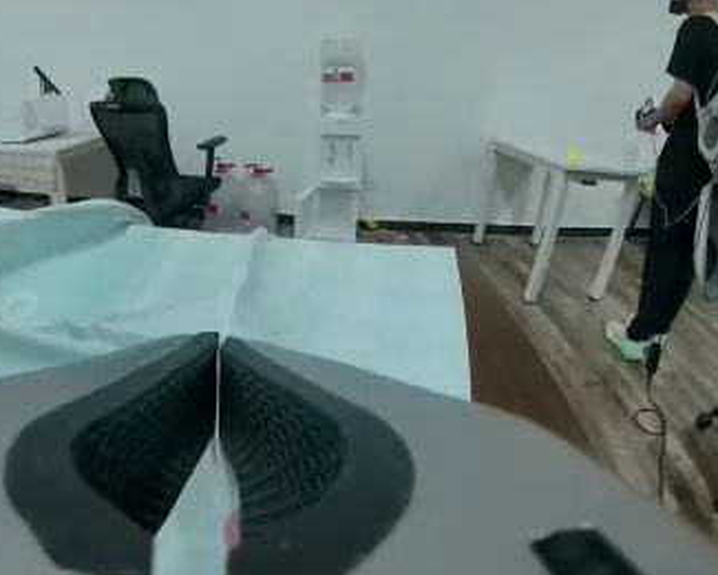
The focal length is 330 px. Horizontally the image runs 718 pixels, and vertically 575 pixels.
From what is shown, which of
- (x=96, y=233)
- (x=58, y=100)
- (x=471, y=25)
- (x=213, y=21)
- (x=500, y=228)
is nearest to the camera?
(x=96, y=233)

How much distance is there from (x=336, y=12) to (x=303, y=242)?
198.3 centimetres

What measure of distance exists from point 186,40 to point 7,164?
1.45 meters

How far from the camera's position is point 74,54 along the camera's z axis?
56.62 inches

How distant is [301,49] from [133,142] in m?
1.28

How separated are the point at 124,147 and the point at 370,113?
1578mm

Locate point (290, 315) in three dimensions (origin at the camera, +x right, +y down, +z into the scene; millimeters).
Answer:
(-83, 36, 425)

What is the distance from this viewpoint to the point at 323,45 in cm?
169.5

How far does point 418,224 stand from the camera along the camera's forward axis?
2.56 meters

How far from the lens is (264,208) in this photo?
6.468 feet

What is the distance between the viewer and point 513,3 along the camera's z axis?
1.84m

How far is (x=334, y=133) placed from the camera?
6.246 feet

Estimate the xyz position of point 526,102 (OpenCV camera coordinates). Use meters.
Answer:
(1.281, -1.184, 2.208)

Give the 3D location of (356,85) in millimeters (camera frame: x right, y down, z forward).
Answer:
(57, -1200, 1840)

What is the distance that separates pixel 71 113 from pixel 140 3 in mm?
1076

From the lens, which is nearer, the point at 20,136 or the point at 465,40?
the point at 20,136

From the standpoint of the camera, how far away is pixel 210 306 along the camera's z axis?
15.97 inches

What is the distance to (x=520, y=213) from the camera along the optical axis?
2649mm

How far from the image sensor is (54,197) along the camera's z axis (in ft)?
3.86

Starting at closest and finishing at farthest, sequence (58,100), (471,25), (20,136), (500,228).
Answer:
(20,136) < (58,100) < (471,25) < (500,228)

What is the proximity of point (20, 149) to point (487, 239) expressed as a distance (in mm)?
3095

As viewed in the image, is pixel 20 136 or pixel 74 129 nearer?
pixel 20 136
